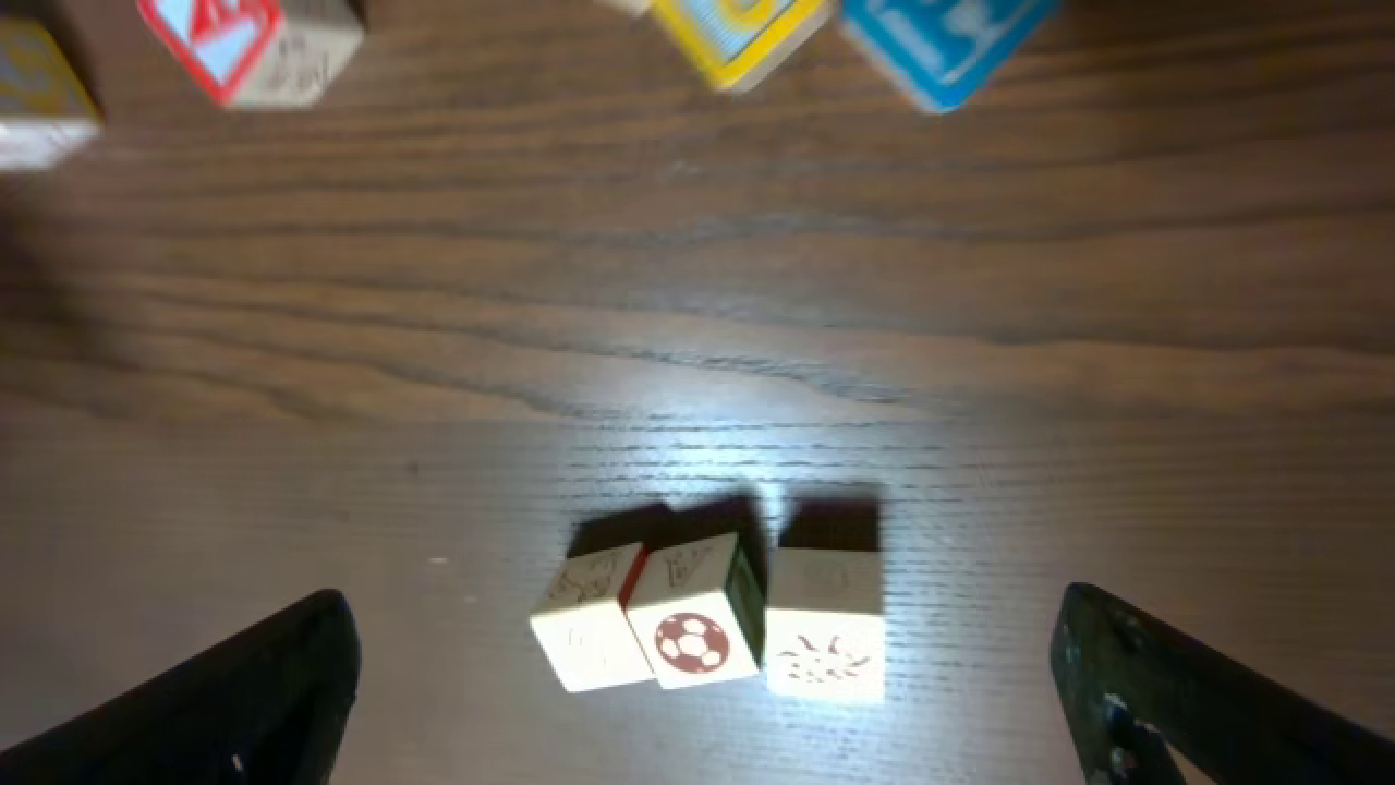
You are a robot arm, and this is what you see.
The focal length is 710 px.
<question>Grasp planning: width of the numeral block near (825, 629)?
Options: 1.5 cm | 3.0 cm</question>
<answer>3.0 cm</answer>
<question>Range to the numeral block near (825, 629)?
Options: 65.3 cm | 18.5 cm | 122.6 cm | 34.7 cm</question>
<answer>18.5 cm</answer>
